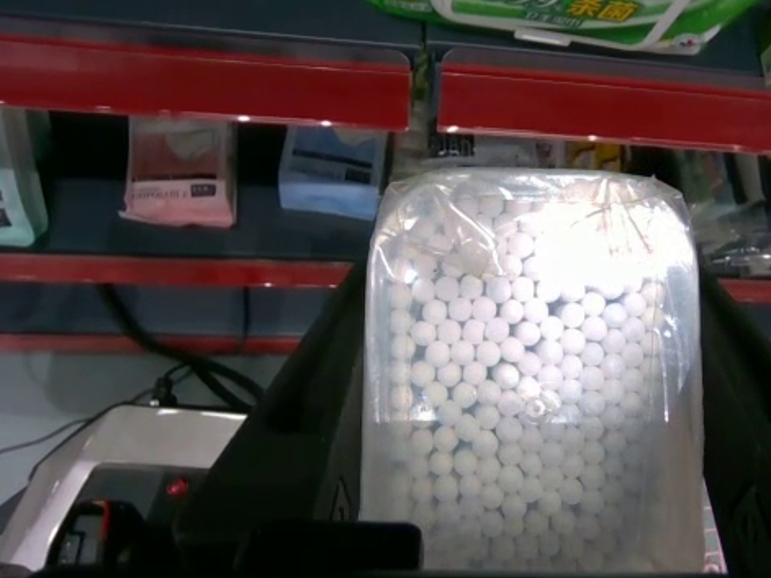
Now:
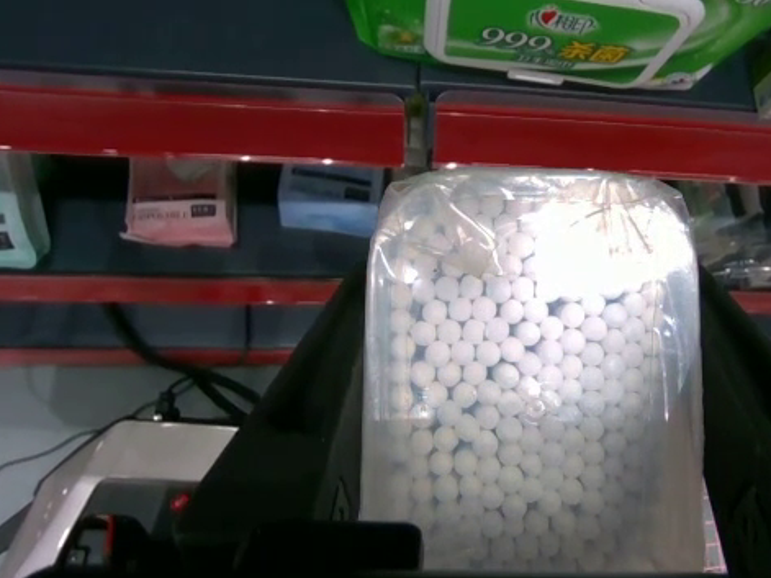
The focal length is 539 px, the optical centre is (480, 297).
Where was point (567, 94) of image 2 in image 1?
[574, 56]
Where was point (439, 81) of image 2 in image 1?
[445, 40]
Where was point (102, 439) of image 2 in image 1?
[97, 424]
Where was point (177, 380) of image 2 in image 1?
[174, 367]
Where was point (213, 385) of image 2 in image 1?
[211, 374]
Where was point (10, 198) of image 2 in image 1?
[8, 175]
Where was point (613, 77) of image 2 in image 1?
[621, 37]
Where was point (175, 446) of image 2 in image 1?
[172, 431]
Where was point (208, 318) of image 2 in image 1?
[206, 305]
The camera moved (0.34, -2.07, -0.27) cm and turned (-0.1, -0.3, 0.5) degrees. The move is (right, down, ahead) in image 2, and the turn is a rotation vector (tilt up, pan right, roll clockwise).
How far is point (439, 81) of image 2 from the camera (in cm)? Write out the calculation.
Match in image 1: (445, 40)
Lens distortion: small
Without the rotation = (445, 40) rotated by (0.1, 0.3, -0.5) degrees = (446, 39)
Shift in y = 39 - 81 = -42 px
Pixels from centre = 39 - 297 = -258 px
Depth = (focal length * move down - pixels from centre * move ahead) / shift = (539 * (-2.07) - (-258) * (-0.27)) / (-42) = (-1115.73 - 69.66) / (-42) = -1185.39 / (-42) = 28.2 cm
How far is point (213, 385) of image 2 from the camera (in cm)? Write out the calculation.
Match in image 1: (211, 374)
Lens distortion: small
Without the rotation = (211, 374) rotated by (0.1, 0.3, -0.5) degrees = (215, 375)
Shift in y = 375 - 385 = -10 px
Pixels from centre = 375 - 297 = 78 px
Depth = (focal length * move down - pixels from centre * move ahead) / shift = (539 * (-2.07) - 78 * (-0.27)) / (-10) = (-1115.73 - (-21.06)) / (-10) = -1094.67 / (-10) = 109.5 cm
